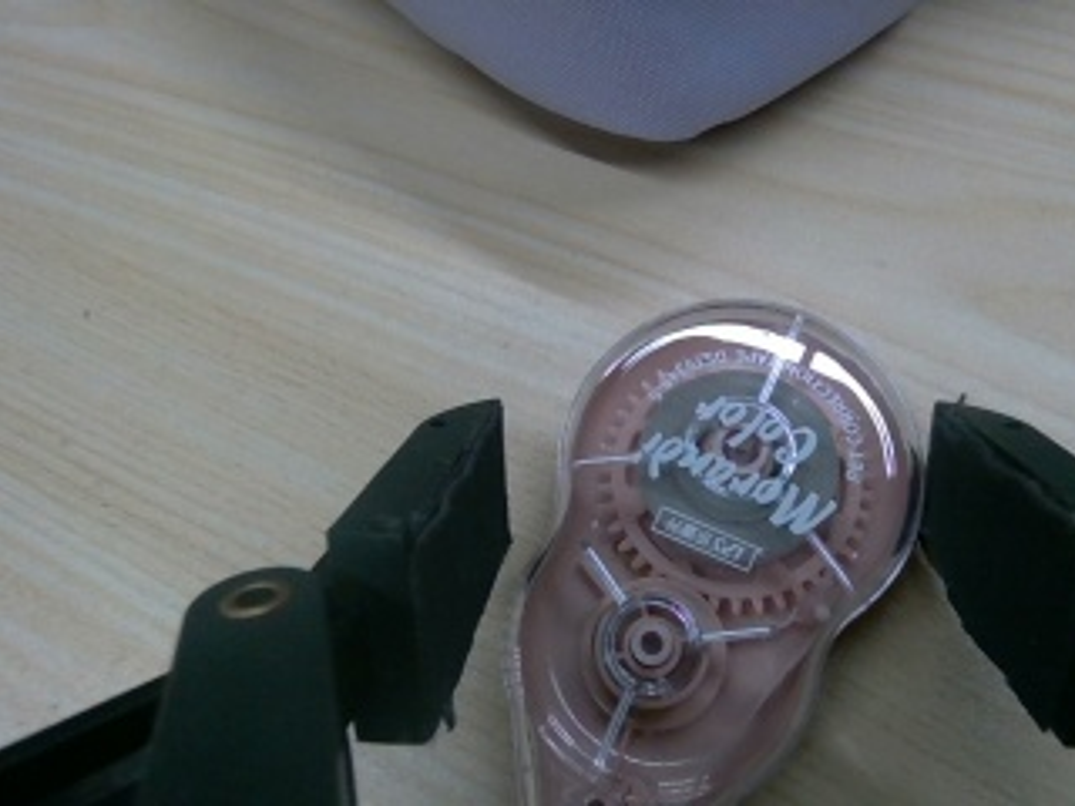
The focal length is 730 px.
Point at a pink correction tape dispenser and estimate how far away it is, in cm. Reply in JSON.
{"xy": [737, 465], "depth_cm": 10.4}
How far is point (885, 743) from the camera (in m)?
0.099
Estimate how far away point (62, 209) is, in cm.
14.5
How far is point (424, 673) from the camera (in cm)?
6.7
